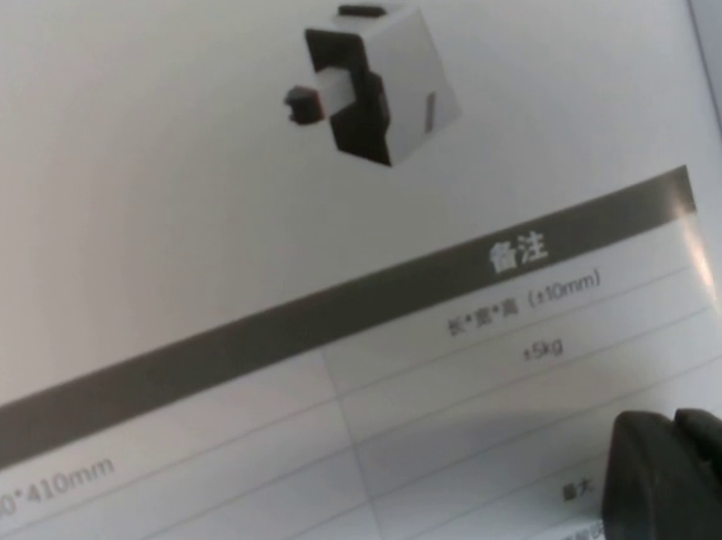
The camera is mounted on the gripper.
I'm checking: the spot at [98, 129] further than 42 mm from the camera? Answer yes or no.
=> yes
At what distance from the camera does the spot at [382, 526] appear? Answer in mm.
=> around 114 mm
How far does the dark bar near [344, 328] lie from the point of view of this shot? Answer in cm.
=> around 11.1 cm
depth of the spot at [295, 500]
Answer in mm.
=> around 110 mm
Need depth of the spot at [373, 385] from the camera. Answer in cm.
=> around 11.3 cm
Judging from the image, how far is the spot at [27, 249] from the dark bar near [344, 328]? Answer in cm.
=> around 4.4 cm
